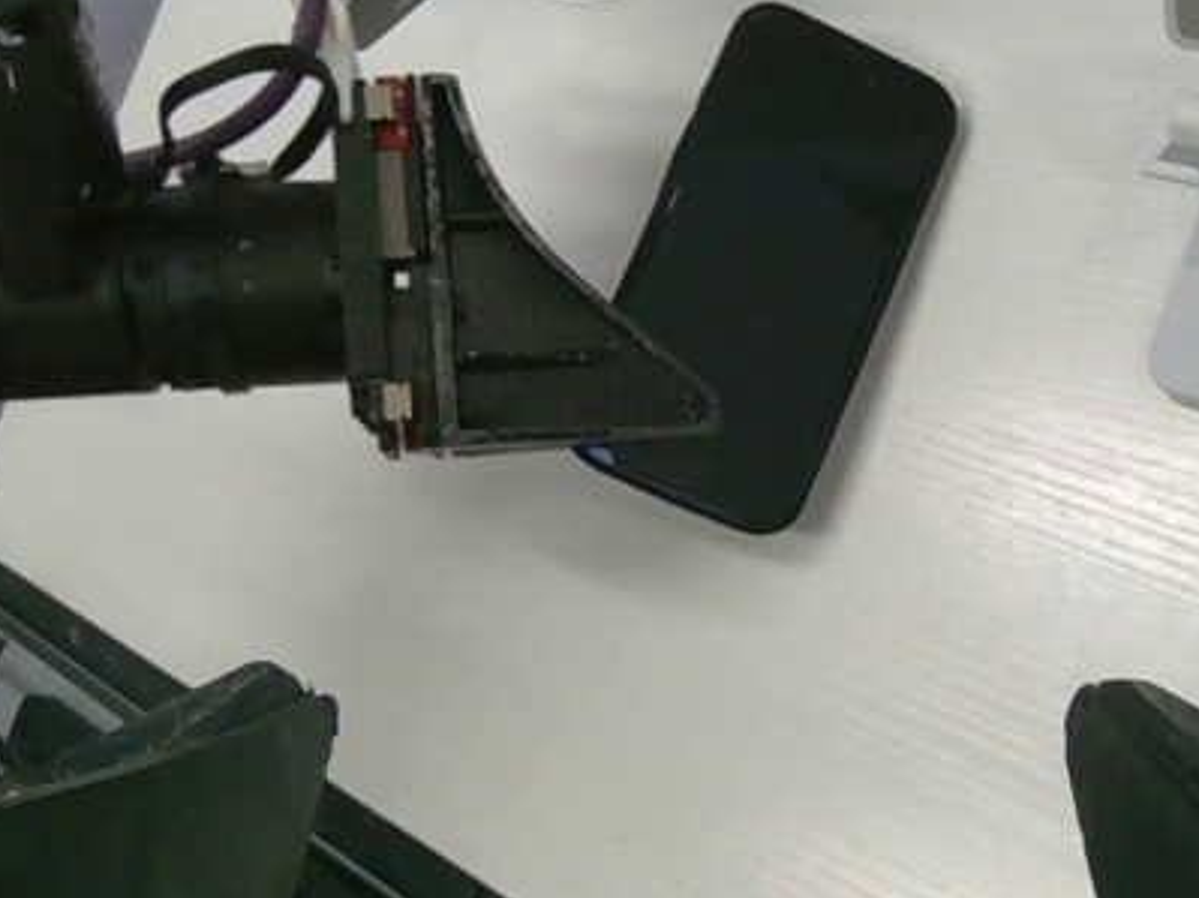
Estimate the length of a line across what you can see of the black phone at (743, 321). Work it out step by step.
True span ≈ 15.9 cm
Endpoints: (671, 499), (858, 40)
Apparent span = √((858 - 671)² + (499 - 40)²) = 496 px
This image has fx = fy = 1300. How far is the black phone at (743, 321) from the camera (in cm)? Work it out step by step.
Distance = focal length · true span / apparent span = 1300 · 15.9 / 496 = 41.7 cm
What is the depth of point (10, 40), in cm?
27.4
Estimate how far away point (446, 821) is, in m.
0.455
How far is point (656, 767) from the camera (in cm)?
41.4
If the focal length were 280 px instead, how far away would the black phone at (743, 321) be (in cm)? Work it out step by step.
Distance = focal length · true span / apparent span = 280 · 15.9 / 496 = 9.0 cm
